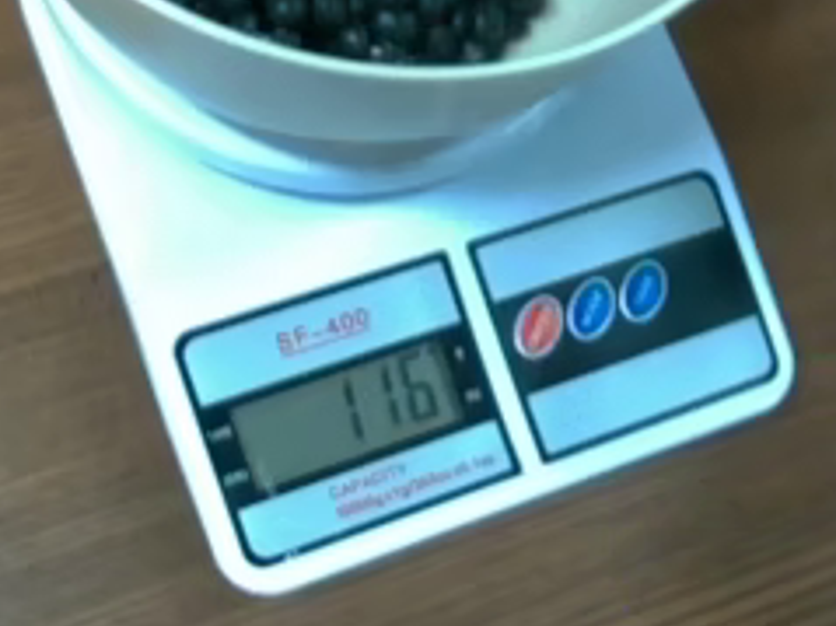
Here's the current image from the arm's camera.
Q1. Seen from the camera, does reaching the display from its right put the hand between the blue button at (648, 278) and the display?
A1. Yes.

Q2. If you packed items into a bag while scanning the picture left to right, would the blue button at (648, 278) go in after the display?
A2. Yes.

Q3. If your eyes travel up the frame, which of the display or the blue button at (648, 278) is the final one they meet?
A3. The blue button.

